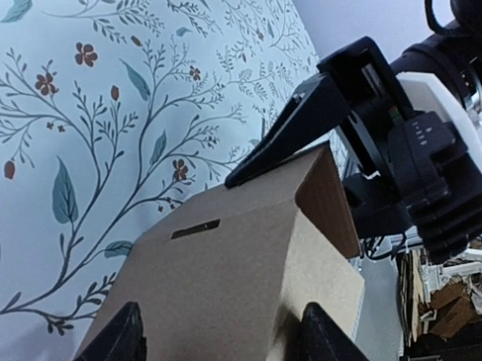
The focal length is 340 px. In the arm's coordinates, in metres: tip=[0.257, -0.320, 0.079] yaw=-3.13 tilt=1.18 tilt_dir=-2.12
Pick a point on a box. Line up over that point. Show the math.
Box: pixel (222, 278)
Spot straight below the gripper: (222, 321)
Error right in the picture: about 0.009 m
Error up in the picture: about 0.015 m
Picture right, in the arm's axes = (cos(yaw), sin(yaw)) = (cos(-3.13), sin(-3.13)) = (-1.000, -0.012)
Picture up, in the arm's axes = (-sin(yaw), cos(yaw)) = (0.012, -1.000)
Move = error right * picture right + error up * picture up = 0.009 * (-1.000, -0.012) + 0.015 * (0.012, -1.000) = (-0.009, -0.015) m
New position = tip + move = (0.257, -0.320) + (-0.009, -0.015) = (0.248, -0.335) m
Distance to move = sqrt((-0.009)^2 + (-0.015)^2) = 0.017 m
Lined up before the move (within 0.02 m)? 0.017 < 0.02, so yes
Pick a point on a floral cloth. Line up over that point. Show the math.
Floral cloth: pixel (101, 60)
Spot straight below the gripper: (222, 321)
Error right in the picture: about -0.012 m
Error up in the picture: about 0.138 m
Picture right, in the arm's axes = (cos(yaw), sin(yaw)) = (cos(-3.13), sin(-3.13)) = (-1.000, -0.012)
Picture up, in the arm's axes = (-sin(yaw), cos(yaw)) = (0.012, -1.000)
Move = error right * picture right + error up * picture up = -0.012 * (-1.000, -0.012) + 0.138 * (0.012, -1.000) = (0.014, -0.138) m
New position = tip + move = (0.257, -0.320) + (0.014, -0.138) = (0.271, -0.458) m
Distance to move = sqrt(0.014^2 + (-0.138)^2) = 0.139 m
Lined up before the move (within 0.02 m)? 0.139 >= 0.02, so no
